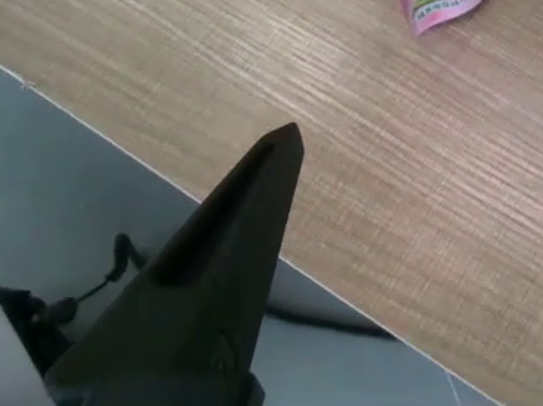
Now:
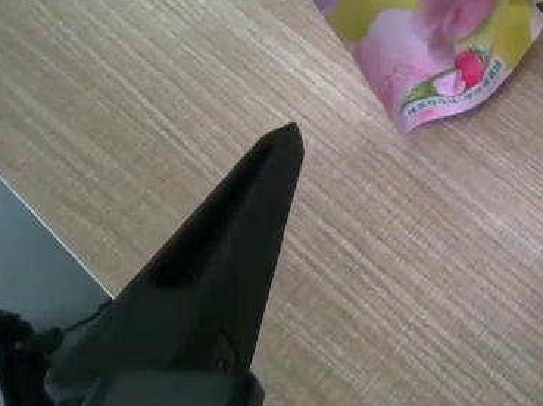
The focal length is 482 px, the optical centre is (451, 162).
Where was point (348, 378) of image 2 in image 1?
[398, 234]
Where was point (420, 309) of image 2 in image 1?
[448, 175]
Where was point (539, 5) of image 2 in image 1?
out of view
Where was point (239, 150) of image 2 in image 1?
[275, 63]
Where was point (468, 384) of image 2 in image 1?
[495, 226]
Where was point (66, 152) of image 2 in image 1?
[119, 83]
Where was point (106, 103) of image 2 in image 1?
[145, 37]
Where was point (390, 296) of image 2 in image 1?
[423, 168]
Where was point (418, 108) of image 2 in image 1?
[426, 12]
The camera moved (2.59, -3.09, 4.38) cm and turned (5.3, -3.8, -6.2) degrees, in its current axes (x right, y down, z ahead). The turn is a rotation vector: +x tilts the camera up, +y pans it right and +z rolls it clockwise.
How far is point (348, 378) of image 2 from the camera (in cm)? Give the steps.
Match in image 1: (398, 234)
Lens distortion: small
Corrected for the turn = (398, 234) rotated by (-5.3, 3.8, 6.2) degrees = (420, 275)
Shift in y = 275 − 378 = -103 px
Pixels from centre = 275 − 162 = 113 px
Depth = (focal length × move down − pixels from centre × move ahead) / shift = (482 × (-3.09) − 113 × 4.38) / (-103) = (-1489.38 − 494.94) / (-103) = -1984.32 / (-103) = 19.3 cm
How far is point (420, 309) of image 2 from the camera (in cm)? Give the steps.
Match in image 1: (448, 175)
Lens distortion: small
Corrected for the turn = (448, 175) rotated by (-5.3, 3.8, 6.2) degrees = (476, 221)
Shift in y = 221 − 309 = -88 px
Pixels from centre = 221 − 162 = 59 px
Depth = (focal length × move down − pixels from centre × move ahead) / shift = (482 × (-3.09) − 59 × 4.38) / (-88) = (-1489.38 − 258.42) / (-88) = -1747.8 / (-88) = 19.9 cm
